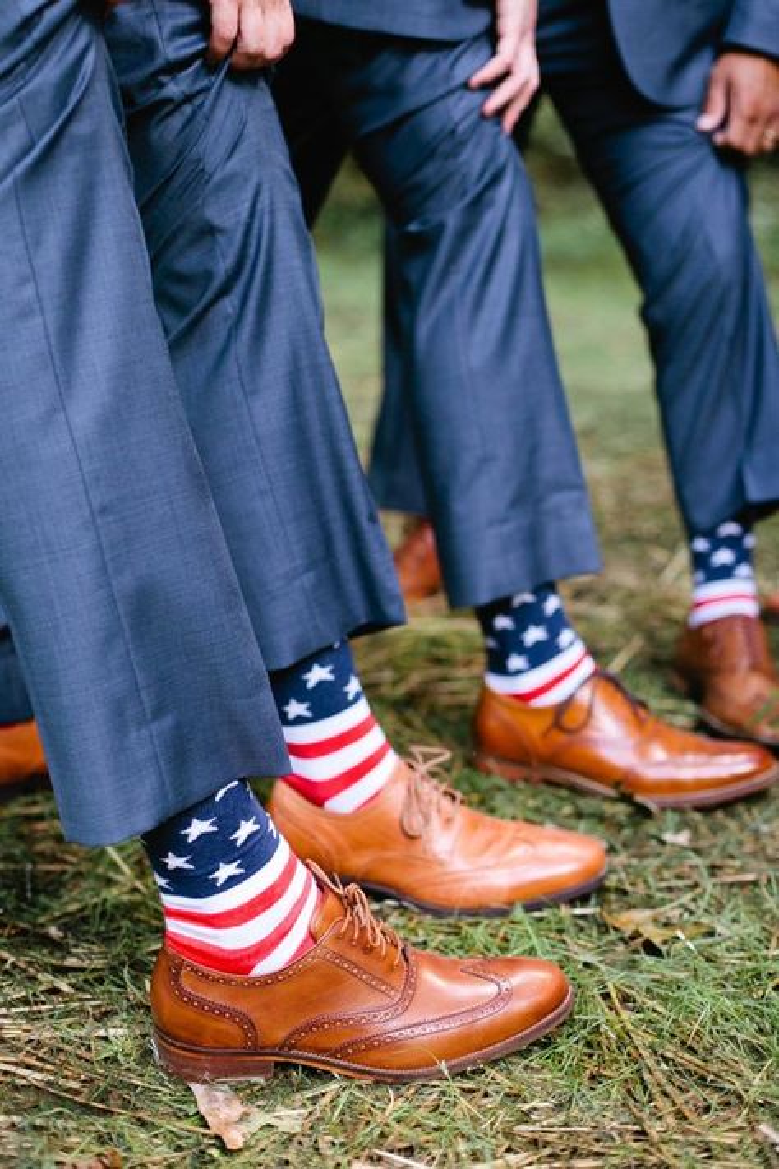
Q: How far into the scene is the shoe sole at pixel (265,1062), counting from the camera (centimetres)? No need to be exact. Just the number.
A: 142
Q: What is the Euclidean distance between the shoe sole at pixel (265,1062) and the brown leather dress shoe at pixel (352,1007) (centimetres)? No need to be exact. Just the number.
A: 7
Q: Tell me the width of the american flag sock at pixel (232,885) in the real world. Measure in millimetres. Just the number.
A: 100
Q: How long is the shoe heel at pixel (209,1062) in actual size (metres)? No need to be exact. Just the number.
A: 0.08
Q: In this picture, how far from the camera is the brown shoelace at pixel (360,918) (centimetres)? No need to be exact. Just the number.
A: 144
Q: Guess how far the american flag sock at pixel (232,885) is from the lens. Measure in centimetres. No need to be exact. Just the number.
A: 139
